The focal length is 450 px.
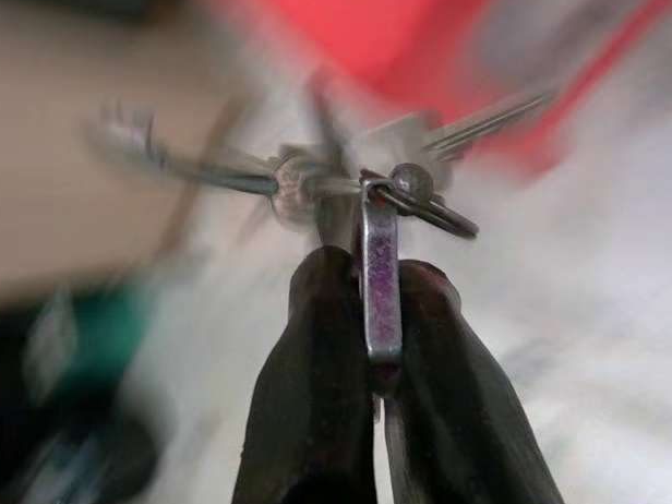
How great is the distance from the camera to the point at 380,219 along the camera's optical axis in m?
0.078

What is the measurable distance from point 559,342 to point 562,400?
0.088 m

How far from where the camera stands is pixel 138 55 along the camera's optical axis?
32.81 inches

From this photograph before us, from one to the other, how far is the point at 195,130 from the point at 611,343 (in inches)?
31.10

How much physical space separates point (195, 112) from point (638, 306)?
785 millimetres

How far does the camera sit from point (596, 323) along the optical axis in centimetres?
60.5

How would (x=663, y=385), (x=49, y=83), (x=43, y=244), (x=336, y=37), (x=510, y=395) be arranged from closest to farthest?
(x=510, y=395), (x=336, y=37), (x=663, y=385), (x=49, y=83), (x=43, y=244)

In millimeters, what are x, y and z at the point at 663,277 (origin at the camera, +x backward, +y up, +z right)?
(-550, -32, 408)

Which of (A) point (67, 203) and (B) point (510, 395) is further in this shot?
(A) point (67, 203)

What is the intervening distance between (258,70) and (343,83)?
0.705 metres

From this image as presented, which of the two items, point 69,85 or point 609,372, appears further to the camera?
point 69,85

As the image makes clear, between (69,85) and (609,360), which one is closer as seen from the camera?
(609,360)

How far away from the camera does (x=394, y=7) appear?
0.274 m

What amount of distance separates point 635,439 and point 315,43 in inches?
25.03

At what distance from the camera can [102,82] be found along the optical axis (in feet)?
2.519

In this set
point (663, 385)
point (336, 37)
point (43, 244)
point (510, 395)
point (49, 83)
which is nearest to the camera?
point (510, 395)

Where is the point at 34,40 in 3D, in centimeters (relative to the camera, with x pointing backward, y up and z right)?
(-76.7, 36.7, -52.4)

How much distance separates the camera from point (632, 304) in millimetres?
576

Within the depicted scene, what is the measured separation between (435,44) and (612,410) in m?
0.569

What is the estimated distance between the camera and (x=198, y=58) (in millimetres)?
914

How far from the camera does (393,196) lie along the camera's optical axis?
0.080 meters

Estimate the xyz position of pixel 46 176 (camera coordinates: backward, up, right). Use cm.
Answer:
(-81.3, 14.0, -53.4)

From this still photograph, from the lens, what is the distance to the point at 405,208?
0.086m
